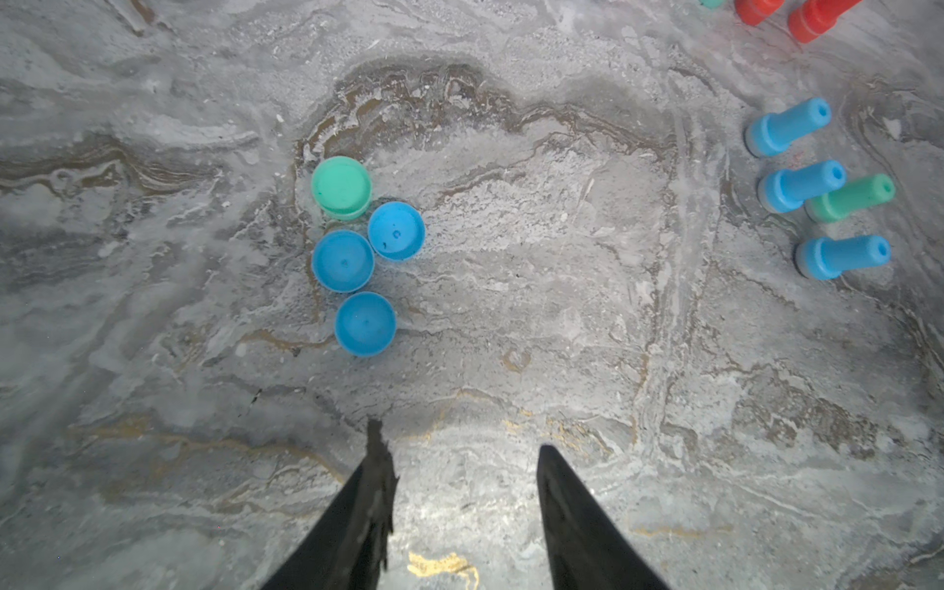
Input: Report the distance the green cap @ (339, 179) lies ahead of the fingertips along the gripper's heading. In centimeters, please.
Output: 9.4cm
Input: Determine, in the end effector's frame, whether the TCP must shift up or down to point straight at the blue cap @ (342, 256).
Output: Up
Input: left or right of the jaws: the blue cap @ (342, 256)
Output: Left
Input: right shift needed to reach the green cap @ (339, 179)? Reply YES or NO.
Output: NO
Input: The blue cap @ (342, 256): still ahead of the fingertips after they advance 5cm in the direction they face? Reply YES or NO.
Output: YES
